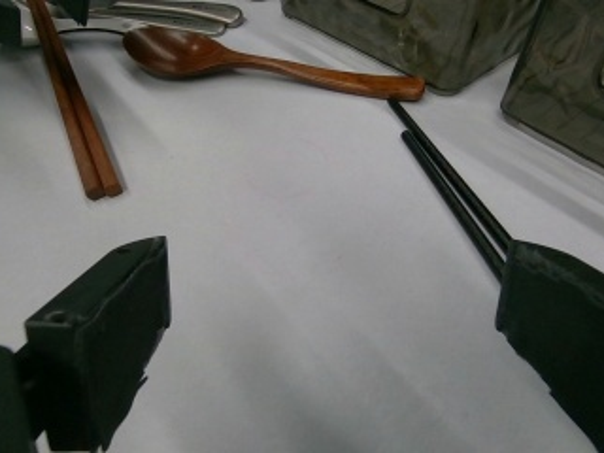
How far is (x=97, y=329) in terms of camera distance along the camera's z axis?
0.061m

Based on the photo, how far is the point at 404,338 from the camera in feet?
0.455

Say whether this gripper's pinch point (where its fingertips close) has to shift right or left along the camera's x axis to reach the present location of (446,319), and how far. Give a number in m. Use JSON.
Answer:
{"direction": "right", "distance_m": 0.043}

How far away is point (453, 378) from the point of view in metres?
0.130

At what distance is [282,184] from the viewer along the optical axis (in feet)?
0.615

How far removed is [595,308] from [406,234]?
98 millimetres

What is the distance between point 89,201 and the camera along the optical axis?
7.48 inches

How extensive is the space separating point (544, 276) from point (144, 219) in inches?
6.08

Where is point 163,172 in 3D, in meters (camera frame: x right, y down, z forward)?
(-0.068, -0.026, 0.198)

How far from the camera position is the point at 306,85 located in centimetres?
23.4

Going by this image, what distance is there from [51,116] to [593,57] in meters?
0.270

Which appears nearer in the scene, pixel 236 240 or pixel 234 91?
pixel 236 240

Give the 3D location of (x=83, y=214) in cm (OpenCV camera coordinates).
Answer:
(-10.0, -0.6, 18.5)

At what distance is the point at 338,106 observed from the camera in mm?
220

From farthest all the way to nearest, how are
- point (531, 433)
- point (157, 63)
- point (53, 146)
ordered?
point (157, 63), point (53, 146), point (531, 433)

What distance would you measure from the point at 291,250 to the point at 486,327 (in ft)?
0.246

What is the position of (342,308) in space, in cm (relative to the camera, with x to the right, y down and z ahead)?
(1.4, 2.9, 14.7)

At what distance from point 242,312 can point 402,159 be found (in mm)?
102

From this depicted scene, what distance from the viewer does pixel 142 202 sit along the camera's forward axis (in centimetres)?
18.7

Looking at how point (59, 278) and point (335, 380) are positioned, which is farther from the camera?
point (59, 278)

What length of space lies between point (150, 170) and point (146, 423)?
118mm

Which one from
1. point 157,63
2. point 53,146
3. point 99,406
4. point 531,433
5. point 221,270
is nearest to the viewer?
point 99,406

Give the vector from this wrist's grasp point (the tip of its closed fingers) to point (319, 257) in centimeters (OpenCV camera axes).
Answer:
(0.1, 0.6, 4.9)

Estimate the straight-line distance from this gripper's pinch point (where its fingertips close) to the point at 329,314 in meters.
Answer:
0.042

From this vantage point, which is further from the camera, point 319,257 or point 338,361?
point 319,257

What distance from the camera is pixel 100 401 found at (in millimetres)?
61

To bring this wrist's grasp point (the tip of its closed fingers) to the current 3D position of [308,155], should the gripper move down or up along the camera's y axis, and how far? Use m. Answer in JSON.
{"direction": "up", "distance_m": 0.041}
